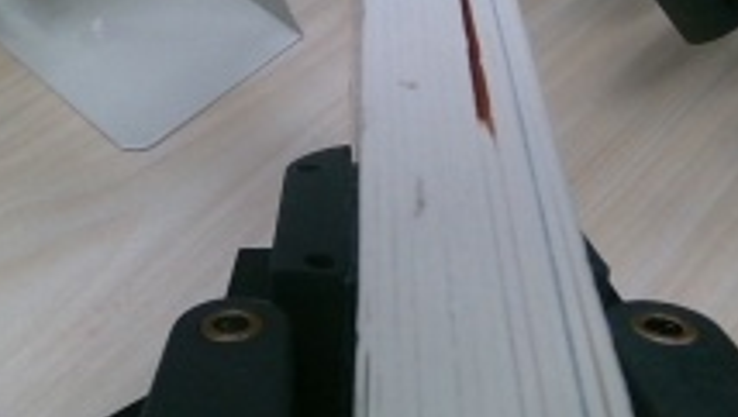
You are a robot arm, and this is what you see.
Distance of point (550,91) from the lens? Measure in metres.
0.291 meters
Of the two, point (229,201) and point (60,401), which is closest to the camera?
Point (60,401)
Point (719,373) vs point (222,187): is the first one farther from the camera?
No
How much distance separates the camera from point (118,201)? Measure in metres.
0.244 meters
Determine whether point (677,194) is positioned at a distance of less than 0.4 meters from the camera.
Yes
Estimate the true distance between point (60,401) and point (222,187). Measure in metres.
0.083 meters
